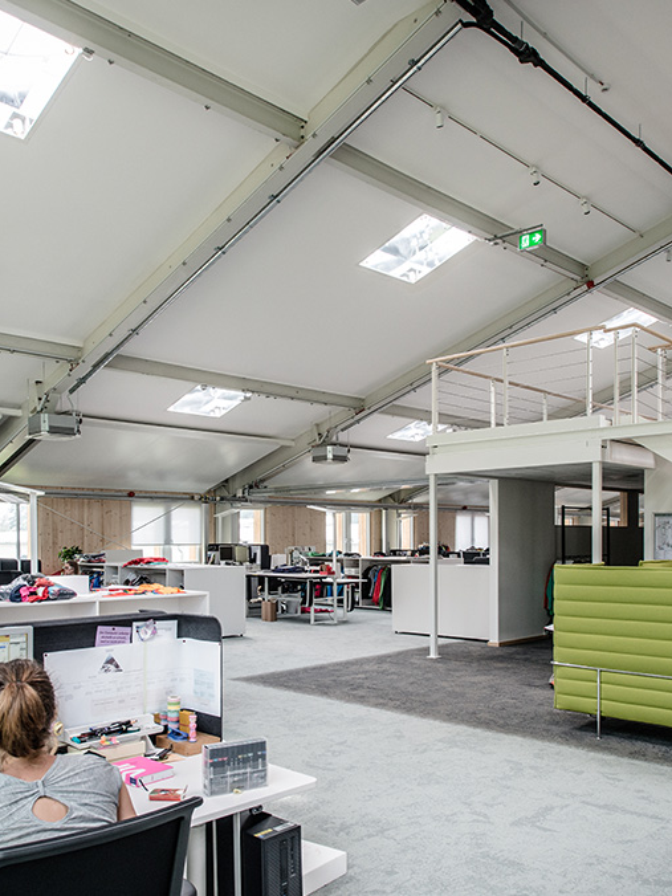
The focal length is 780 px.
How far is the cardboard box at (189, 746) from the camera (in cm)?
300.8
